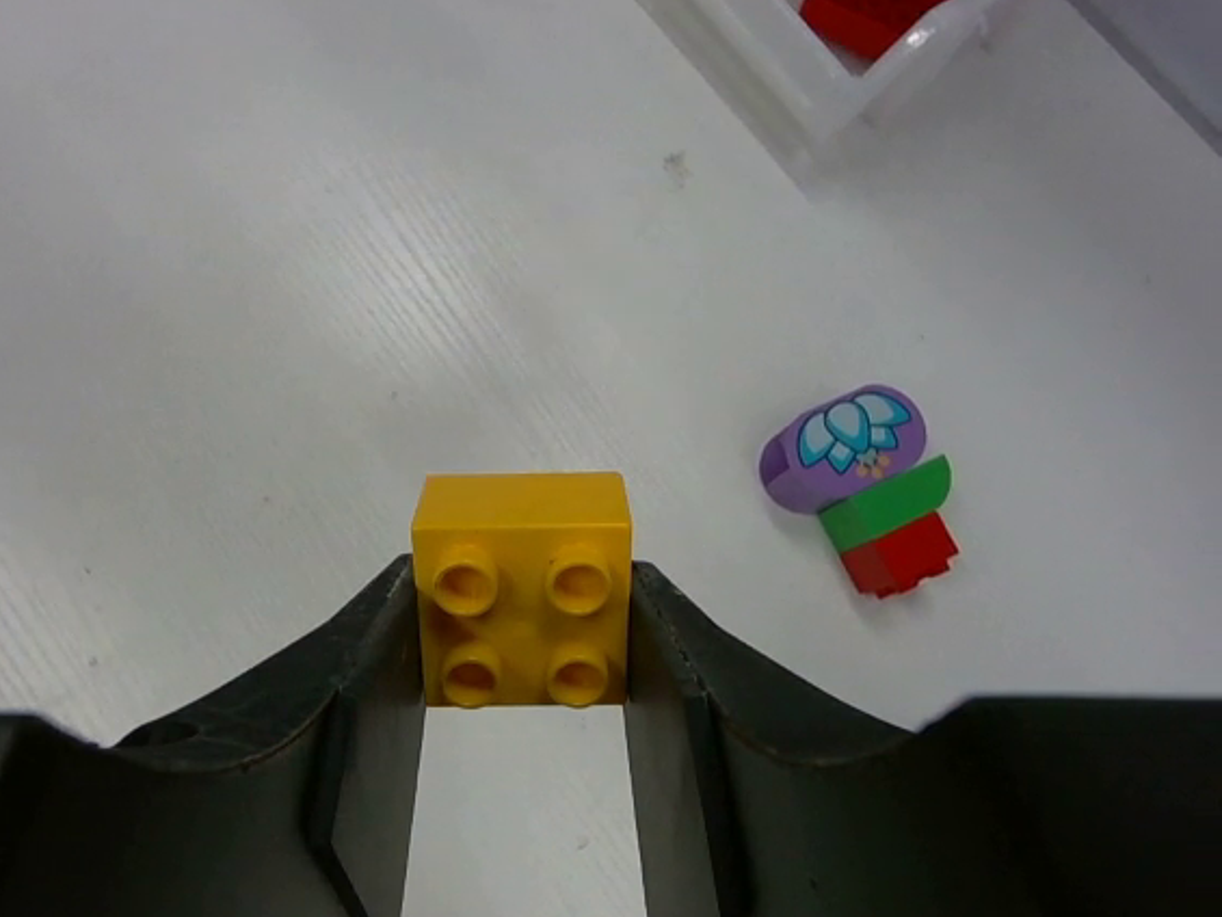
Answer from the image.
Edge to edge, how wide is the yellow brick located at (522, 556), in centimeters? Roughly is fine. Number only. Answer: 3
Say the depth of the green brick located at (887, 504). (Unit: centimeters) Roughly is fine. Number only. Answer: 34
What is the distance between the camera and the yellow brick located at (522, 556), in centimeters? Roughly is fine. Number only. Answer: 12
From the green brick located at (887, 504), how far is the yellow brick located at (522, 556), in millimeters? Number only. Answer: 259
